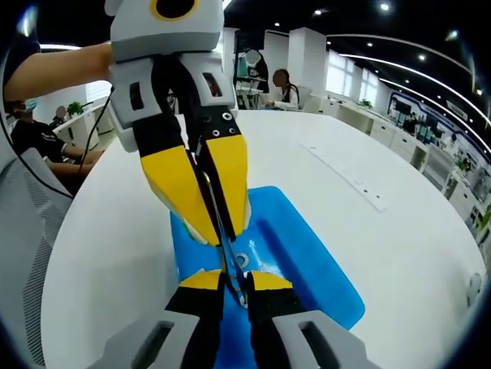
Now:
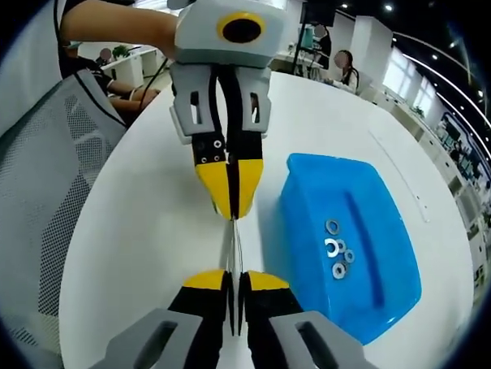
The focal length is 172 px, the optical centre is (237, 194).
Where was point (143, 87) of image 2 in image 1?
[98, 145]
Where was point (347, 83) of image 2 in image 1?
[288, 100]
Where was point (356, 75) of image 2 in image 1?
[295, 90]
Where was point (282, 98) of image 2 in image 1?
hidden
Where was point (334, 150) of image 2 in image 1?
[253, 180]
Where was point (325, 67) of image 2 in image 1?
[265, 90]
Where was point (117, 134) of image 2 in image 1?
[66, 205]
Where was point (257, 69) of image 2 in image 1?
moved
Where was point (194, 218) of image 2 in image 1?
[119, 273]
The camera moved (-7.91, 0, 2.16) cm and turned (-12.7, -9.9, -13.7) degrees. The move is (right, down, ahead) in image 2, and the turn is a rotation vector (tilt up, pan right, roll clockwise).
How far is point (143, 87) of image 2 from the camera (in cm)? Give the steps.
Match in image 1: (98, 145)
Lens distortion: too large to triangulate
Depth ≈ 243.7 cm
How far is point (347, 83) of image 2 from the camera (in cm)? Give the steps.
Match in image 1: (288, 100)
Lens distortion: too large to triangulate
Depth ≈ 146.6 cm
